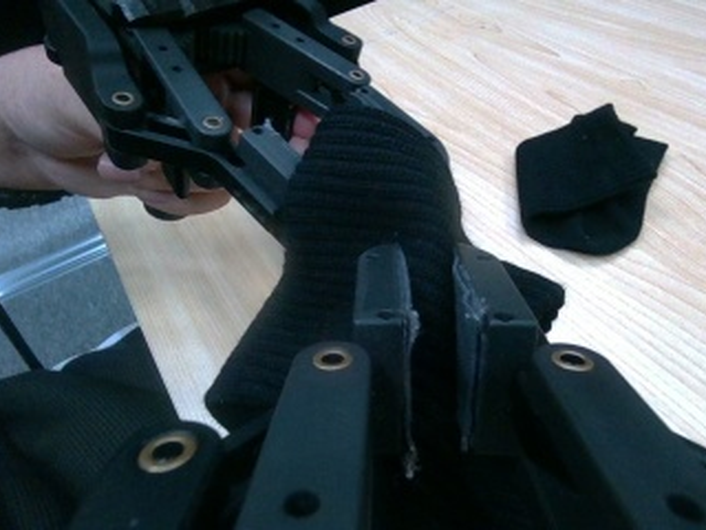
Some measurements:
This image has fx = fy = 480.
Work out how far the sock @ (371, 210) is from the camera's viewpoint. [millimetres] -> Approximately 99 millimetres.
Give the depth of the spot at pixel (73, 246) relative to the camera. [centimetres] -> That's 122.4 centimetres.
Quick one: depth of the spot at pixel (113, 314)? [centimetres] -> Roughly 106.1 centimetres.
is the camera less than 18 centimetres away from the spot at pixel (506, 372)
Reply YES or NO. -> YES
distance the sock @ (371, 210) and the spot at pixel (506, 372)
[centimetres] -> Roughly 4.2 centimetres in a straight line.
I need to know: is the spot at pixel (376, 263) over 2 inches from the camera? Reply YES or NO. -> YES
